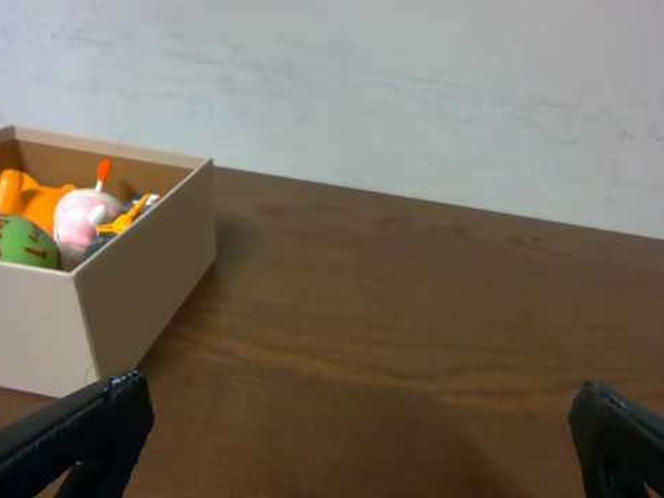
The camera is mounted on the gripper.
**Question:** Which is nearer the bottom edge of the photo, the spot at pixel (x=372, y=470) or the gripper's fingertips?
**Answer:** the spot at pixel (x=372, y=470)

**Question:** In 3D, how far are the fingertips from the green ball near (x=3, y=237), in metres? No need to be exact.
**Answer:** 0.28

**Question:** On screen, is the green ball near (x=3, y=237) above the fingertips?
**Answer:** yes

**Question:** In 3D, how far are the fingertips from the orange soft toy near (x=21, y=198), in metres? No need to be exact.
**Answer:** 0.38

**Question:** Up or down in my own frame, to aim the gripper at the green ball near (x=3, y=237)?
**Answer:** down

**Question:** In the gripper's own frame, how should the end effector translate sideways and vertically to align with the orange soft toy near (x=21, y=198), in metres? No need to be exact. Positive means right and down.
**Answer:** [-0.27, 0.04]

